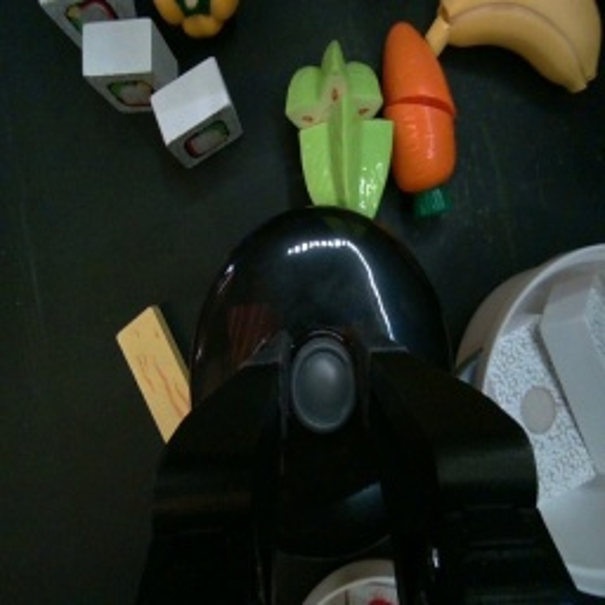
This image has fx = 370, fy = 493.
Give me the depth of the bench at (72, 284). Tell me briefly.

237 millimeters.

I want to know how far the spot at pixel (20, 254) is from the camera. Tell me briefly.

237 millimeters.

I want to know how far the spot at pixel (306, 43) is from the camera. Tell me briefly.

Approximately 239 millimeters.

How far does the camera sit from the spot at pixel (504, 192)? Tell me briefly.

I'd estimate 233 millimeters.

